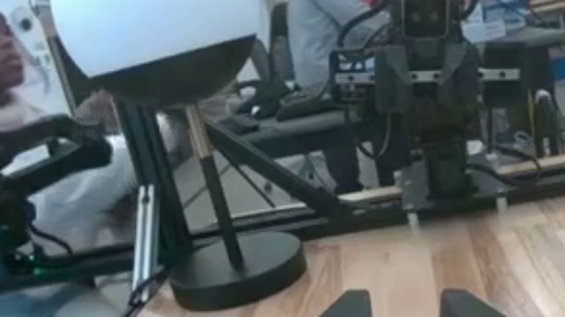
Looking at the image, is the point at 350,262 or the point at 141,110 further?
the point at 141,110

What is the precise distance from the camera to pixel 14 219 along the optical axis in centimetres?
87.8

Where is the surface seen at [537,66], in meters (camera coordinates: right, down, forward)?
(0.525, -0.190, 1.254)

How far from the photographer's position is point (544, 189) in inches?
28.51

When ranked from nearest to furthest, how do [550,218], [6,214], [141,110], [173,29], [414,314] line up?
[414,314] → [173,29] → [550,218] → [141,110] → [6,214]

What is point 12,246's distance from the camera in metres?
0.889

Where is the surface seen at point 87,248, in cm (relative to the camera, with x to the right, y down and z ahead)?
(-27.6, 13.1, 91.7)

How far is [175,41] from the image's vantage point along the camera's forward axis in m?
0.584

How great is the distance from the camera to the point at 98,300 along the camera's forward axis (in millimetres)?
793

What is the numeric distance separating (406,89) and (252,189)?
15.84 inches

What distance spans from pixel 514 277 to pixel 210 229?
43.7cm

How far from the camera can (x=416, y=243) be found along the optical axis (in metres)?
0.689

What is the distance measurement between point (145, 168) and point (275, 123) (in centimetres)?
60.7

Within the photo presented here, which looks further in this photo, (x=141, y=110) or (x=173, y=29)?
(x=141, y=110)

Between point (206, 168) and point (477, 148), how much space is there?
0.359m

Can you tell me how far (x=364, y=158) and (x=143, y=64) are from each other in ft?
2.578

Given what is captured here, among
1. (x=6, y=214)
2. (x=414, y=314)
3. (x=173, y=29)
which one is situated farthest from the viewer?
(x=6, y=214)

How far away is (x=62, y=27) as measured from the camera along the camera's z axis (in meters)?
0.598

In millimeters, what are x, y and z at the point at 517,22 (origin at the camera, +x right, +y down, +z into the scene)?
(549, -317, 1429)

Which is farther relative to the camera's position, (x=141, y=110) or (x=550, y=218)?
(x=141, y=110)

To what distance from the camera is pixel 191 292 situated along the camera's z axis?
65.7 cm

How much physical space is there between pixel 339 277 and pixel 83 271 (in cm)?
38.5

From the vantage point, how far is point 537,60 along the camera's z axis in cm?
123.4
